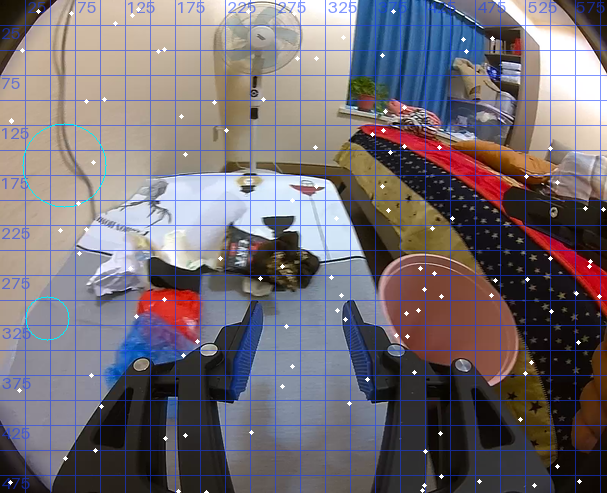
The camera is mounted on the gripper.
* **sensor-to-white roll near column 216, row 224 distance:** 11.2 inches
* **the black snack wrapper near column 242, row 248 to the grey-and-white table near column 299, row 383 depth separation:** 3.5 inches
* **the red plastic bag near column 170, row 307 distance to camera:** 7.6 inches
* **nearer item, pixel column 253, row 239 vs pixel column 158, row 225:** Pixel column 253, row 239
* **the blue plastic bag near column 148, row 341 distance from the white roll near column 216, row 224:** 6.8 inches
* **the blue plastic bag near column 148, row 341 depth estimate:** 6.0 inches
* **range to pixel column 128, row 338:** 5.9 inches
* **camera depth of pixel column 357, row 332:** 3.6 inches
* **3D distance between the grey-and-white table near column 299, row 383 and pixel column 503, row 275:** 14.1 inches
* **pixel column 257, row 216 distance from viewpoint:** 15.7 inches
